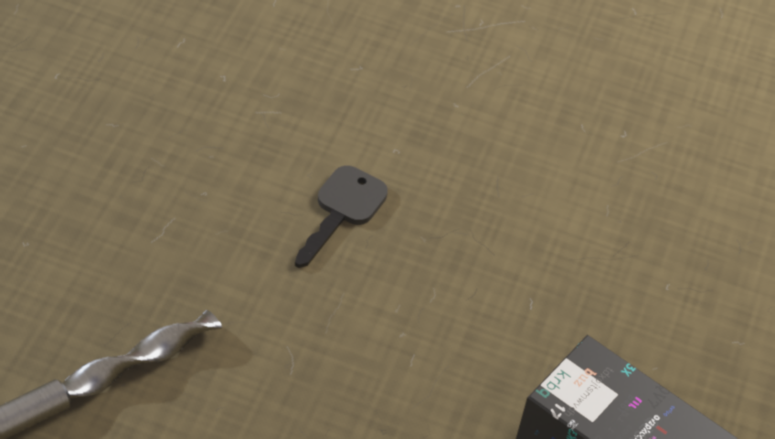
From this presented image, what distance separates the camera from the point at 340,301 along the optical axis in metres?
0.74

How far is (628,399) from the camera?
674 mm

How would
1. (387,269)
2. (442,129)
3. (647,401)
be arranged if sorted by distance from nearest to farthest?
1. (647,401)
2. (387,269)
3. (442,129)

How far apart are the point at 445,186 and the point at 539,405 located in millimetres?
146

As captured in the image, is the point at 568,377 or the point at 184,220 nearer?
the point at 568,377

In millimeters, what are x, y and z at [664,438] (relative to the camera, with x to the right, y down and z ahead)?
(99, 78, 665)

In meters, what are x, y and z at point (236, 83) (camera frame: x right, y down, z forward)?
(-0.066, -0.059, 0.812)

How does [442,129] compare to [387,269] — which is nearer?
[387,269]

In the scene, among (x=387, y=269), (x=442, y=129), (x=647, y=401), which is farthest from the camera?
(x=442, y=129)

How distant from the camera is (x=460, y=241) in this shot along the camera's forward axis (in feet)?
2.52

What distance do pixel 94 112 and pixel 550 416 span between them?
0.824 ft

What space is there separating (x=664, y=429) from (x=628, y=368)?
0.03 meters

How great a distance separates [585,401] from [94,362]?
185 mm

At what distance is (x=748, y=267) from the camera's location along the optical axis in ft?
2.54

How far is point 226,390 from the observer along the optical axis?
0.71m

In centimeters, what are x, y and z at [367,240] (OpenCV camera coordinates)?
(-0.8, 0.8, 76.5)

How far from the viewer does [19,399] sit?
68.7 cm

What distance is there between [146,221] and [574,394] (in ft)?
0.65

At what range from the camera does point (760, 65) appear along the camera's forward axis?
85.0cm

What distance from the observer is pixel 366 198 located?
0.77 meters

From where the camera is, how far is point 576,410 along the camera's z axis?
66.9 cm

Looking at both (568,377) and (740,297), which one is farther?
(740,297)

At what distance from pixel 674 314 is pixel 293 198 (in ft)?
0.54
